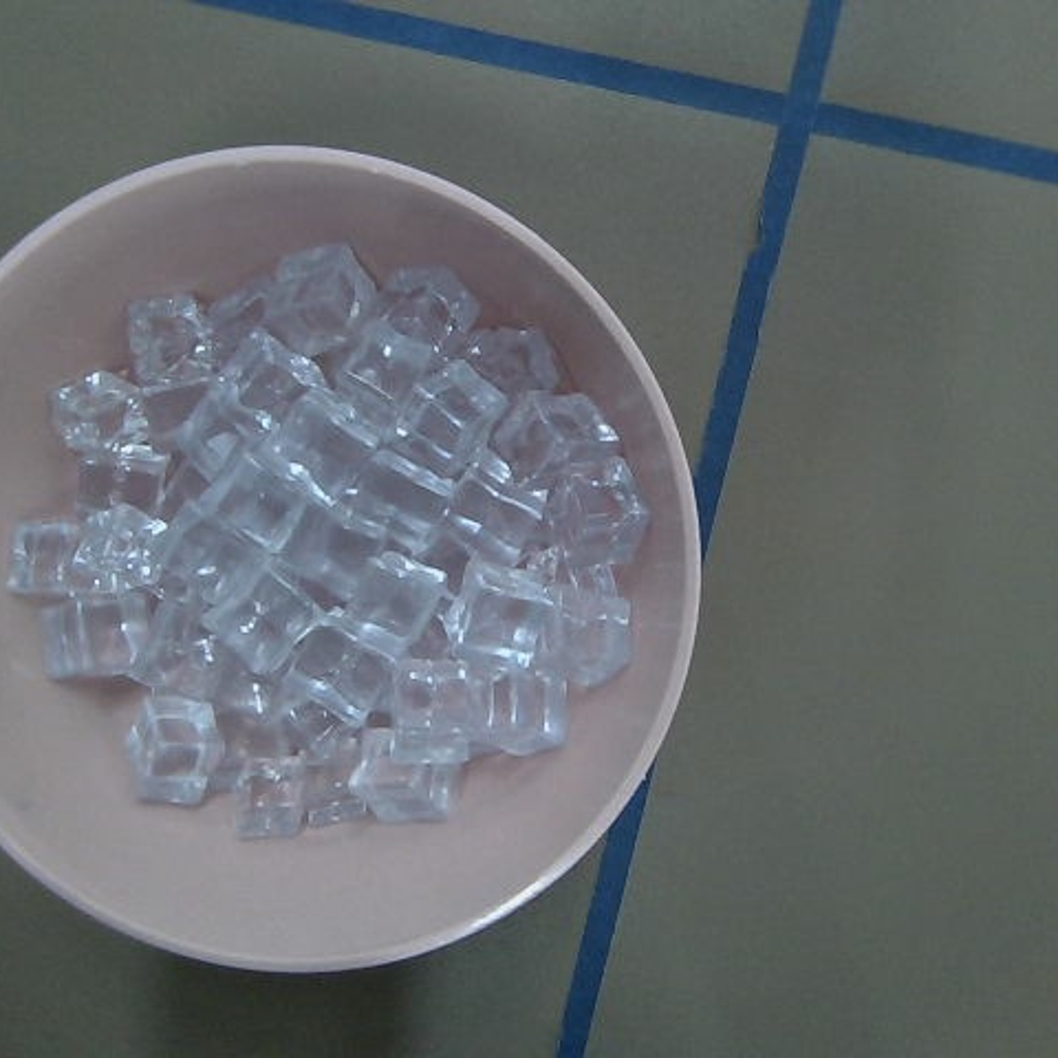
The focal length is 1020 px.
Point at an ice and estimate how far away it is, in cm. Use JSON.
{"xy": [173, 739], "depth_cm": 30.0}
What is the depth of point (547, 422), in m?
0.277
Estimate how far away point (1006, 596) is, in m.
0.333
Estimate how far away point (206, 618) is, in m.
0.290
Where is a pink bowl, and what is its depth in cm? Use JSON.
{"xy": [364, 893], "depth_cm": 28.3}
